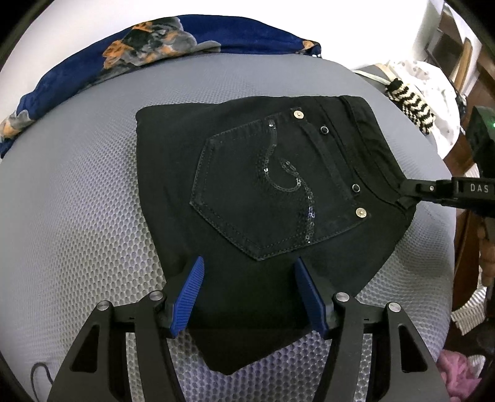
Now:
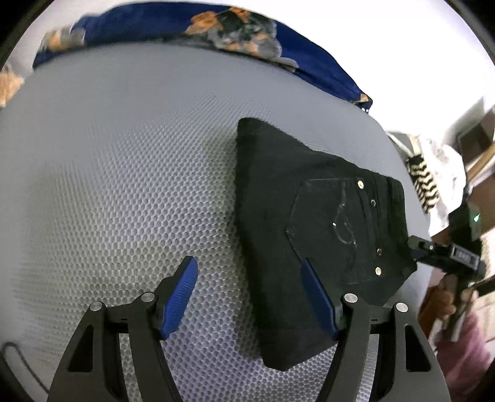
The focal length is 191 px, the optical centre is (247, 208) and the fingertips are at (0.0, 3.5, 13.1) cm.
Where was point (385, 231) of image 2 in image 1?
[356, 161]
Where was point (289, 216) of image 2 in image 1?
[192, 184]
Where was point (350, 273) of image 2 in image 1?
[308, 229]
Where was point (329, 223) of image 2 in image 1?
[257, 173]
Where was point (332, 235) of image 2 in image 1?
[266, 187]
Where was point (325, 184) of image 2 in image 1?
[241, 132]
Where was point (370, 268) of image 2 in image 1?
[344, 214]
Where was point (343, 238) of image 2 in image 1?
[284, 186]
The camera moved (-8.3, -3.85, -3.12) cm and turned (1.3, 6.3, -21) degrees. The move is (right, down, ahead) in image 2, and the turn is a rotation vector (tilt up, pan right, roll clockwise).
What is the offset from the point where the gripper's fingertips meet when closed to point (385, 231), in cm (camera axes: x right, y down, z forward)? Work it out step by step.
Same point in image 1: (356, 161)
Lens distortion: too large to triangulate
Estimated depth: about 20.4 cm
Right of the camera: about 18.2 cm
Down from the camera: about 3.0 cm
Offset = (right, down, depth) - fingertips = (18.2, 3.0, 20.4) - (0.0, 3.5, 13.1) = (18.2, -0.5, 7.3) cm
Would closing now pinch that exact spot? no
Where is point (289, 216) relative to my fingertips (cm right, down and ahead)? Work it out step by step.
Same point in image 1: (192, 184)
Lens distortion: small
Corrected for the turn = (192, 184) rotated by (-1.3, -6.3, 21) degrees = (181, 165)
Disparity in x = 181 - 289 = -108 px
Pixels from centre = 181 - 247 = -66 px
Depth = (focal length * move right - pixels from centre * move ahead) / disparity = (191 * (-8.3) - (-66) * (-3.12)) / (-108) = (-1585.3 - 205.92) / (-108) = -1791.22 / (-108) = 16.6 cm
Right of the camera = (x - centre x) * depth / focal length = (289 - 247) * 16.6 / 191 = 3.7 cm
Down from the camera = (y - centre y) * depth / focal length = (216 - 208) * 16.6 / 191 = 0.7 cm
Offset = (right, down, depth) - fingertips = (3.7, 0.7, 16.6) - (0.0, 3.5, 13.1) = (3.7, -2.8, 3.5) cm
Would closing now pinch that exact spot? no
